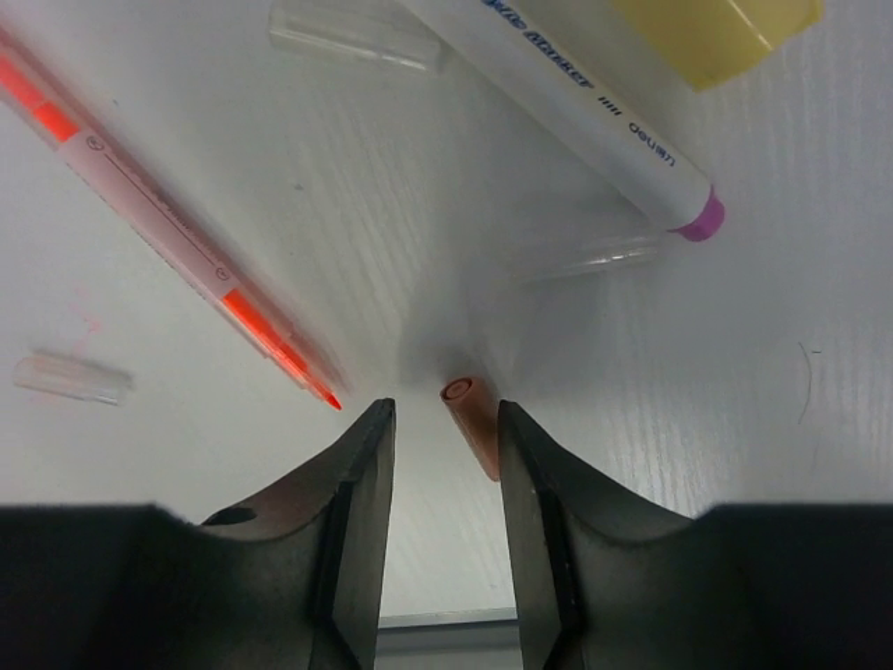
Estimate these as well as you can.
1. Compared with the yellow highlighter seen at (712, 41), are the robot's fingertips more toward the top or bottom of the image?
Bottom.
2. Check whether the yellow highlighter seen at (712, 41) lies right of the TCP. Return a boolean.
True
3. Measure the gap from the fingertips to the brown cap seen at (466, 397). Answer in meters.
0.007 meters.
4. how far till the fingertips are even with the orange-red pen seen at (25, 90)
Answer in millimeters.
41 millimeters.
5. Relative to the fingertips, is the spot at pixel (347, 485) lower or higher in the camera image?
Lower.
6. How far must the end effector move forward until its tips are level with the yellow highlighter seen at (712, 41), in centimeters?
1.5 centimeters.
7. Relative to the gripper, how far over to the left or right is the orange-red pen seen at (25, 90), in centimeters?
Left by 9.4 centimeters.
